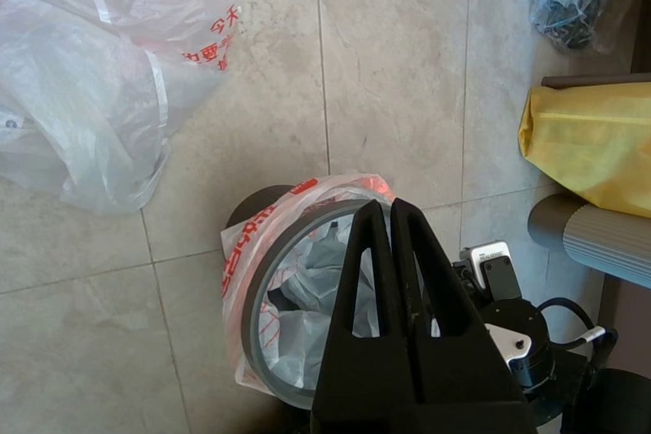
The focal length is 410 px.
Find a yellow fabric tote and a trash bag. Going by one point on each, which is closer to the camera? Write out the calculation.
Yellow fabric tote: at (642, 143), depth: about 69.5 cm
Trash bag: at (83, 76), depth: about 43.4 cm
Comparison: 43.4 < 69.5
Closer: trash bag
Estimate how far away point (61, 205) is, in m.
0.563
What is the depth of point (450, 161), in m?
0.825
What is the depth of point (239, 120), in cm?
63.9
